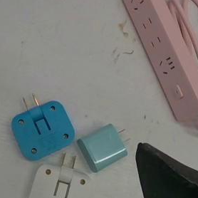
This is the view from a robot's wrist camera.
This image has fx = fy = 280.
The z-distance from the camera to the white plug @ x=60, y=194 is 294mm.
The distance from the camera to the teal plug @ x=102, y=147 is 310mm.
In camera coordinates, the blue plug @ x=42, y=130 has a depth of 307mm.
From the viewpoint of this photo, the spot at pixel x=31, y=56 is 345mm away.
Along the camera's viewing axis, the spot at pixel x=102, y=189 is 323mm out.
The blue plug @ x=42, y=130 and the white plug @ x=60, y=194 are 71mm apart.
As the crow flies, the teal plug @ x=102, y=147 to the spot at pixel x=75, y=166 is 41mm.
